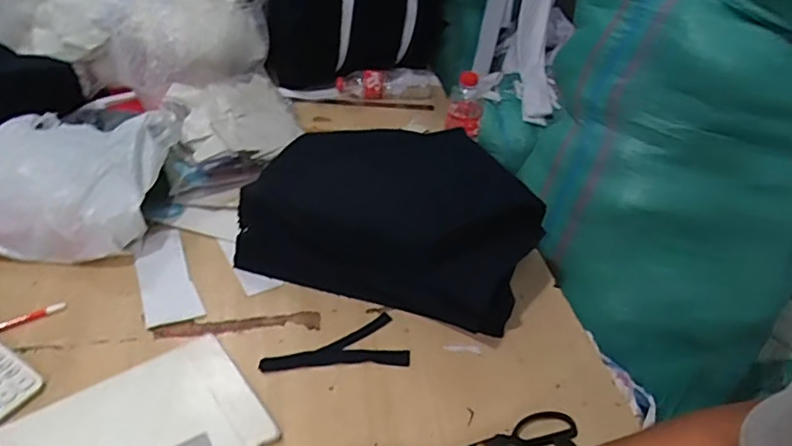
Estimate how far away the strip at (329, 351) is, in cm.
74.2
